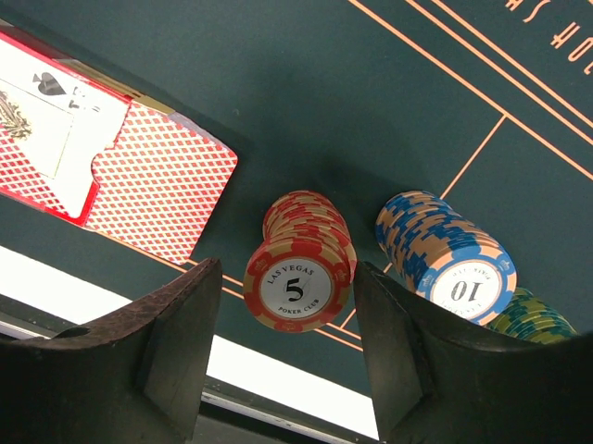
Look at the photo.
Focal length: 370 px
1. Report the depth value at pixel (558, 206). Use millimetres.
~201 mm
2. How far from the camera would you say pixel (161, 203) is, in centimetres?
~16.7 cm
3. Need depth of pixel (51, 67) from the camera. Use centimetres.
~14.1 cm
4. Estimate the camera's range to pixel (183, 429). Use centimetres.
~9.9 cm
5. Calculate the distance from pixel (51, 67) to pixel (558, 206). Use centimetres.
~25.5 cm
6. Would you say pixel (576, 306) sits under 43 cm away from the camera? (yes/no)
yes
